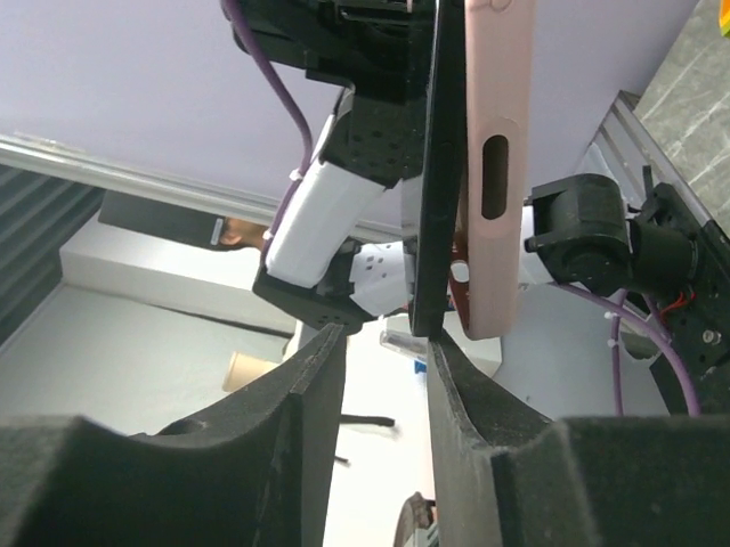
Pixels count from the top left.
How long is a straight line from the fingertips to the pink phone case at <496, 205>?
Around 54 millimetres

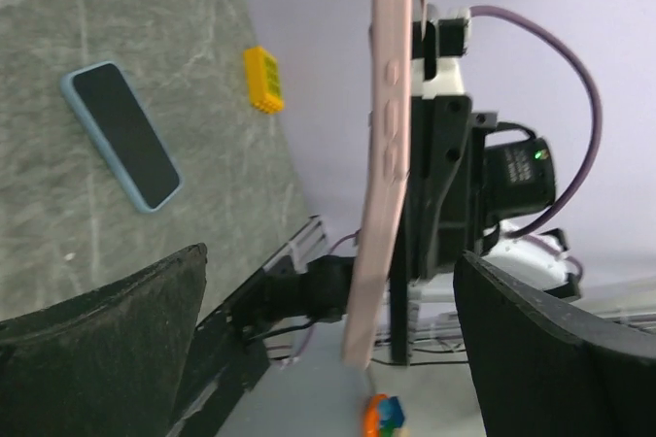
How long is a straight line from the fingertips to the pink phone case at <386, 83>?
Around 62 millimetres

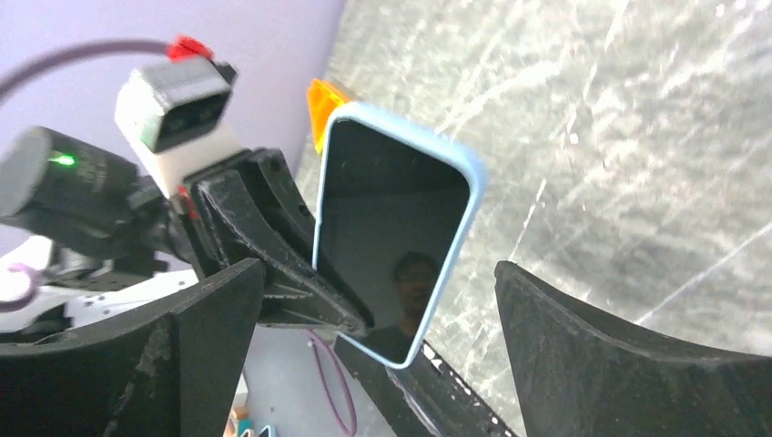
How long is a straight line from the fingertips to the light-blue phone case at <443, 149>?
Around 51 millimetres

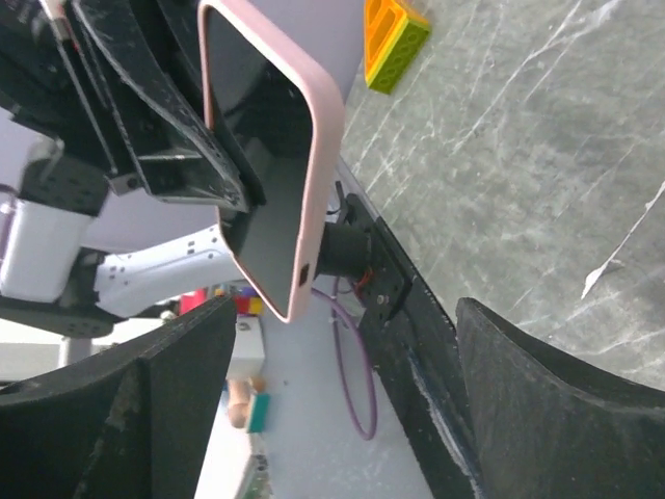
How long is a straight line from the fingertips to the pink phone case at <281, 51>?
Around 81 millimetres

